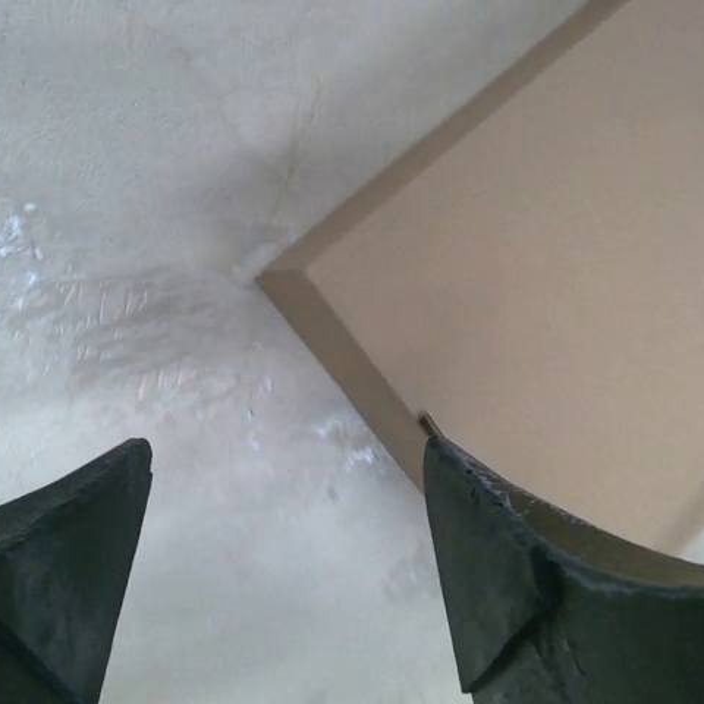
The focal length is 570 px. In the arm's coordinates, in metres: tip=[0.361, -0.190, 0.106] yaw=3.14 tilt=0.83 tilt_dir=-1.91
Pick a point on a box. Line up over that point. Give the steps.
Box: at (553, 282)
Where the gripper would land: (224, 407)
Offset right in the picture ≈ 0.103 m
Offset up in the picture ≈ 0.047 m
Picture right, in the arm's axes = (cos(yaw), sin(yaw)) = (cos(3.14), sin(3.14)) = (-1.000, 0.002)
Picture up, in the arm's axes = (-sin(yaw), cos(yaw)) = (-0.002, -1.000)
Move = offset right × picture right + offset up × picture up = 0.103 × (-1.000, 0.002) + 0.047 × (-0.002, -1.000) = (-0.103, -0.047) m
Target = tip + move = (0.361, -0.190) + (-0.103, -0.047) = (0.258, -0.237) m
Length of the move = √((-0.103)² + (-0.047)²) = 0.113 m
Lined up before moving (within 0.02 m)? 0.113 ≥ 0.02, so no
